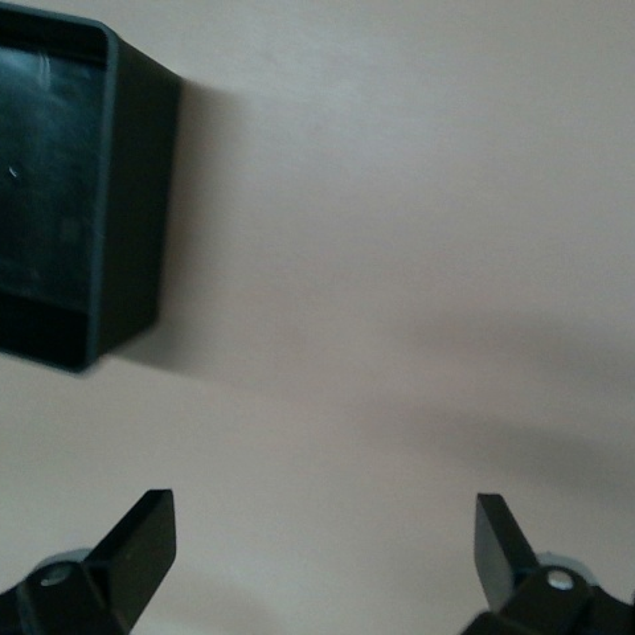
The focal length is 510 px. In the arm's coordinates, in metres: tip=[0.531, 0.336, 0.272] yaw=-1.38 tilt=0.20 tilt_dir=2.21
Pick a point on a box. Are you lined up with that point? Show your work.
Box: pixel (57, 115)
Spot straight below the gripper: (407, 325)
Error right in the picture ~ -0.301 m
Error up in the picture ~ 0.179 m
Picture right, in the arm's axes = (cos(yaw), sin(yaw)) = (cos(-1.38), sin(-1.38)) = (0.190, -0.982)
Picture up, in the arm's axes = (-sin(yaw), cos(yaw)) = (0.982, 0.190)
Move = error right * picture right + error up * picture up = -0.301 * (0.190, -0.982) + 0.179 * (0.982, 0.190) = (0.119, 0.330) m
New position = tip + move = (0.531, 0.336) + (0.119, 0.330) = (0.650, 0.666) m
Distance to move = sqrt(0.119**2 + 0.330**2) = 0.351 m
Lined up (within 0.02 m)? 0.351 >= 0.02, so no
